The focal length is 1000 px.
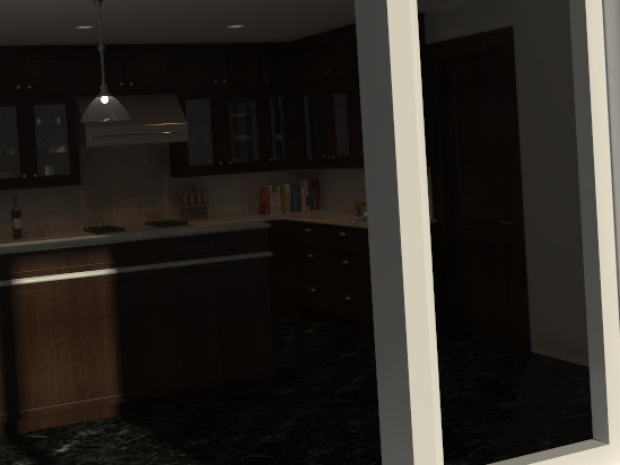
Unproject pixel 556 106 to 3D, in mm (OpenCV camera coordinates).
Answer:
(1660, -852, 6702)

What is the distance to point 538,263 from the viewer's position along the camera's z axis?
7.06 metres

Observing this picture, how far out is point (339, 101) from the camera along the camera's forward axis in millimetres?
8871

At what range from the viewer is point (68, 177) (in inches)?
348

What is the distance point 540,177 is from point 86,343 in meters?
3.26

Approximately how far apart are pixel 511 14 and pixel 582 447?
480 cm

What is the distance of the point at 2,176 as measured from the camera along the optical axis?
8600 millimetres

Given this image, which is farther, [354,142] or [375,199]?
[354,142]

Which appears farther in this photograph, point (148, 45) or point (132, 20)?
point (148, 45)

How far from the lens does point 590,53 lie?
2707mm

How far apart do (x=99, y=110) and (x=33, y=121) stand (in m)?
2.84

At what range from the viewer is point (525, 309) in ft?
23.6

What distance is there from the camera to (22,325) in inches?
228

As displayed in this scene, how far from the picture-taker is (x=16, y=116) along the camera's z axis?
28.3 ft

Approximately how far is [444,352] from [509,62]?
2156mm

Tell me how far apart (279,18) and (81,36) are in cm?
171

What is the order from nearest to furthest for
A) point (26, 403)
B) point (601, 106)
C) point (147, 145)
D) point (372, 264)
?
point (372, 264) → point (601, 106) → point (26, 403) → point (147, 145)

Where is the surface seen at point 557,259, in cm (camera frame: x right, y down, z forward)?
(169, 18, 687)

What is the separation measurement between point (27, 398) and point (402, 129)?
13.5ft

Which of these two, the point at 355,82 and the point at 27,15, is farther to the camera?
the point at 355,82

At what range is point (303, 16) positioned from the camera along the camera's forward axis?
7.77 metres

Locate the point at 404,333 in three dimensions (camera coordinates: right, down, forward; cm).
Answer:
(23, 24, 241)

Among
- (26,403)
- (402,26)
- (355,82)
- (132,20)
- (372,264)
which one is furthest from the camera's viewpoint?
(355,82)
